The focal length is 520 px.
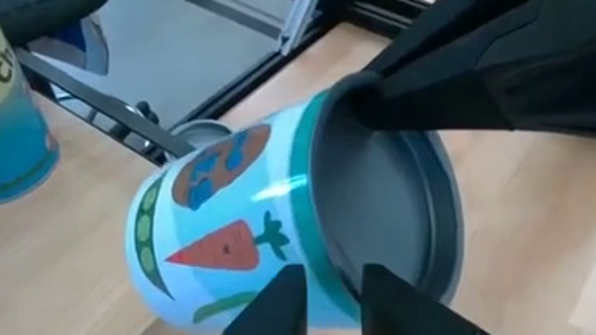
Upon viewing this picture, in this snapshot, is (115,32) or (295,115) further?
(115,32)

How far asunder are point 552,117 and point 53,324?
0.23m

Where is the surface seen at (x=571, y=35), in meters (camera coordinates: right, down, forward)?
(0.051, -0.024, 0.098)

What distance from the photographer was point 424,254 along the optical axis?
0.14 meters

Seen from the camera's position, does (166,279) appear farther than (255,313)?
Yes

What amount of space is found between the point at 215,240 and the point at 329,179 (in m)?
0.03

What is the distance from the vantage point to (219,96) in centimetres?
58.0

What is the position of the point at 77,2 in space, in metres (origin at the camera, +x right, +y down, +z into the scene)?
(-0.416, -0.310, 0.980)

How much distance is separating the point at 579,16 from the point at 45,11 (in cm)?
103.1

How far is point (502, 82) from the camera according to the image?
0.377 ft

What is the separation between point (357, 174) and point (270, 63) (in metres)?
0.51

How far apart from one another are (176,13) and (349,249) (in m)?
2.20

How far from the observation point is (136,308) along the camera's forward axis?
0.24m

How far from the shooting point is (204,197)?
13.5 cm

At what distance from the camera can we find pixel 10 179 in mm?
286

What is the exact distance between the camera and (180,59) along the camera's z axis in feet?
6.37

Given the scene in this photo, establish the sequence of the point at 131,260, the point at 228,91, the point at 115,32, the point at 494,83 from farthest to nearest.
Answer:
the point at 115,32 → the point at 228,91 → the point at 131,260 → the point at 494,83

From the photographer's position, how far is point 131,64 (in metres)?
1.92

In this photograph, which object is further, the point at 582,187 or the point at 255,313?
the point at 582,187

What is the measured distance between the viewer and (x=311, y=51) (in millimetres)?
645

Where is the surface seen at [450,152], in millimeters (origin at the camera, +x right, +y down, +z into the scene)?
(153, -15, 523)

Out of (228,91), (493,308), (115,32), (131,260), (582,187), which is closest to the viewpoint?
(131,260)

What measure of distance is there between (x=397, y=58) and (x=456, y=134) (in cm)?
43.2
